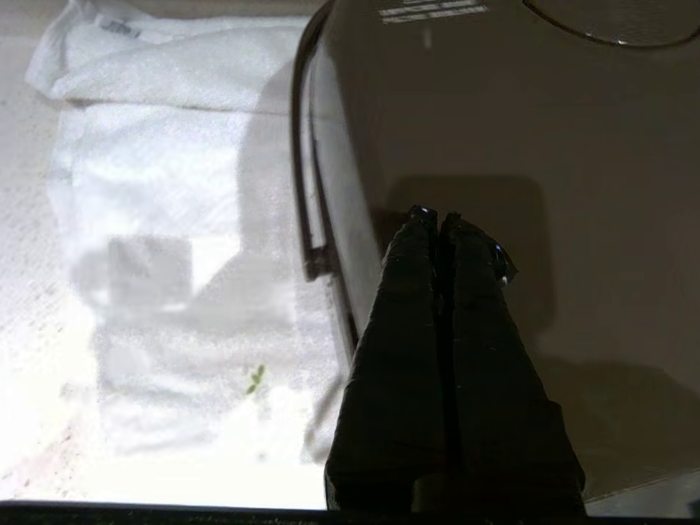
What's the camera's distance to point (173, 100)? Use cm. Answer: 41.5 cm or so.
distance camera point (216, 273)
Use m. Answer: Approximately 0.387 m.
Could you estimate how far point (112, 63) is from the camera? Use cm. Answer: Approximately 41.4 cm.
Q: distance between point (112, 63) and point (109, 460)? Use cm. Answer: That's roughly 30.9 cm.
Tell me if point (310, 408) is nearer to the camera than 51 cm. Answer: yes
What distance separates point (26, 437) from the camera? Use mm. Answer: It's about 340 mm away.
